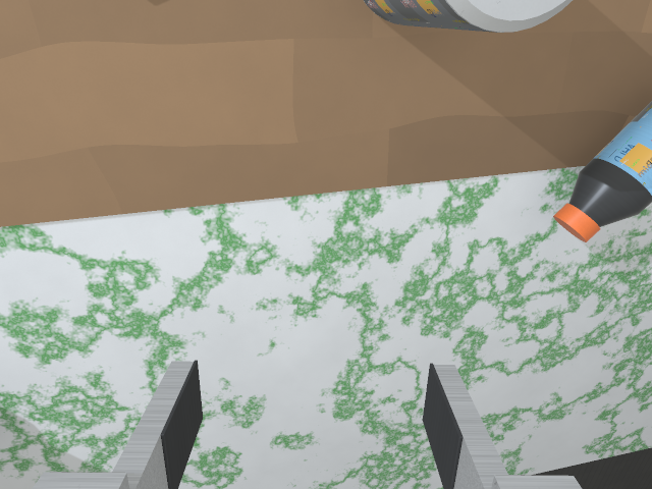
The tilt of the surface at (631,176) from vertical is 48°.
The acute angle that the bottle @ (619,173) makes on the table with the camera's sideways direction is 49°.
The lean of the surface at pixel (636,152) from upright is 26°.
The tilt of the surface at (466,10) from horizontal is 46°.
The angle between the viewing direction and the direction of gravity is 31°.
